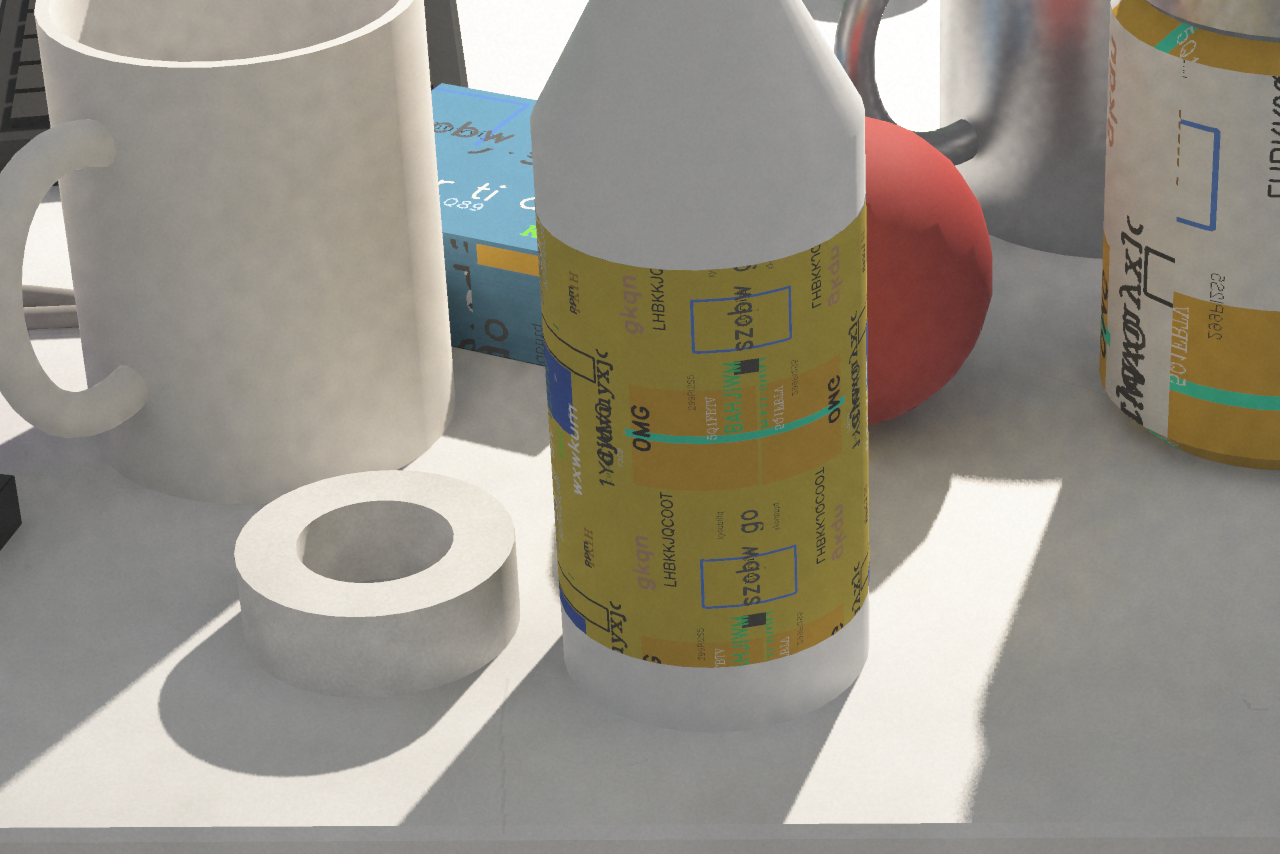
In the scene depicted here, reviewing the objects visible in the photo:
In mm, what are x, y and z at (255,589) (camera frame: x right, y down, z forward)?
(-76, 32, 651)

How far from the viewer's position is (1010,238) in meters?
0.81

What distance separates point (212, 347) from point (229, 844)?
5.03 inches

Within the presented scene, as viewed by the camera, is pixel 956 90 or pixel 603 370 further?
pixel 956 90

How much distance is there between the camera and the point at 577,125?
1.925 ft

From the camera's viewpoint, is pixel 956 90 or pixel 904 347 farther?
pixel 956 90

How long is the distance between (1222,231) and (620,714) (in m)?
0.16

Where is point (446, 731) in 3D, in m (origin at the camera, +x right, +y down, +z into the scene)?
(-0.038, 0.059, 0.639)

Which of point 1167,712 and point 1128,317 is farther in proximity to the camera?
point 1128,317

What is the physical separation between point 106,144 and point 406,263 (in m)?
0.07

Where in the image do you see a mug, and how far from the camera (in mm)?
[237, 241], 686 mm

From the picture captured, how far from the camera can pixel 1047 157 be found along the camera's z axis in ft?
2.61

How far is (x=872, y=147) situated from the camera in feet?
2.32

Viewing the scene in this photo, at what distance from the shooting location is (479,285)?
30.08 inches

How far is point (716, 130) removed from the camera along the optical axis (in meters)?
0.58

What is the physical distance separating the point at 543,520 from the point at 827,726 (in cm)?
9.9

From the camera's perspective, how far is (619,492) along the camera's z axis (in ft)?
2.02

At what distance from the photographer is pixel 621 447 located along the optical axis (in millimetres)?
609
